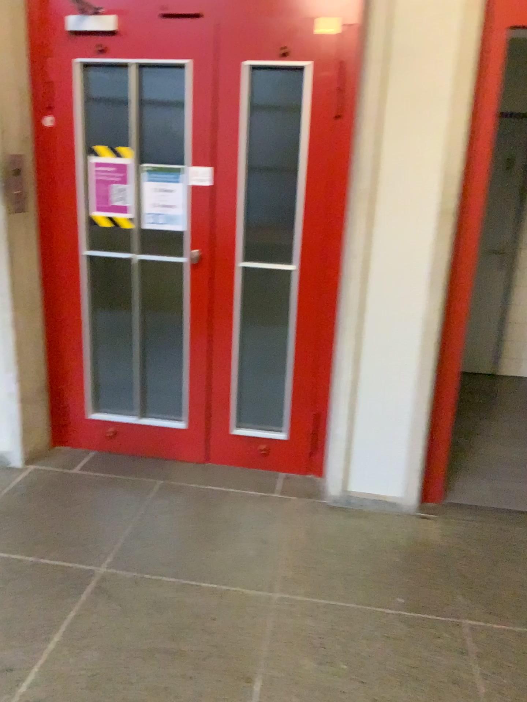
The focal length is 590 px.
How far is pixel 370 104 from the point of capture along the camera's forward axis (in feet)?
7.50

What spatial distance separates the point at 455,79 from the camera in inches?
86.9

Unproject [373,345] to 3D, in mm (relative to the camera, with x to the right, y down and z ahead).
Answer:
(486, 10, 2564)

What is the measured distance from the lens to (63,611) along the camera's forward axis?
200cm

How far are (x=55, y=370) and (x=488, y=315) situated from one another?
3442 millimetres

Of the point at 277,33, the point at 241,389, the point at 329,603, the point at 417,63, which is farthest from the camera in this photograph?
the point at 241,389

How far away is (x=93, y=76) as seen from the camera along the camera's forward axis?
2.68 metres

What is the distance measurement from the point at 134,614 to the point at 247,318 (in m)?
1.41

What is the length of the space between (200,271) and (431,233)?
1094 millimetres

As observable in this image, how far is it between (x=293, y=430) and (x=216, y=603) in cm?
106

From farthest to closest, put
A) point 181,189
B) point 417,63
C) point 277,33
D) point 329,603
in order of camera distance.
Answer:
point 181,189 > point 277,33 > point 417,63 > point 329,603

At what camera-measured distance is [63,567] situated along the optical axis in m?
2.21

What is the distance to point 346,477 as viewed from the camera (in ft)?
9.02

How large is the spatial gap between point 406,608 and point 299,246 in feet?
5.16

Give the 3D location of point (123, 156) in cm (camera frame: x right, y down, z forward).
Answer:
(-66, -89, 279)

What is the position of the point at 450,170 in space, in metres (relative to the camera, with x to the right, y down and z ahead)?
(0.74, -0.68, 2.30)

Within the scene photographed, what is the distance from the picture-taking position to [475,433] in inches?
144

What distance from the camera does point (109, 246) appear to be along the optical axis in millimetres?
2900

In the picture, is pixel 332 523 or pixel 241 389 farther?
pixel 241 389

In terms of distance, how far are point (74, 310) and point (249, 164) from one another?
1167 millimetres

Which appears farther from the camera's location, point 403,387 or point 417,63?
point 403,387

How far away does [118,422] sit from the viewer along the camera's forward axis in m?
3.12
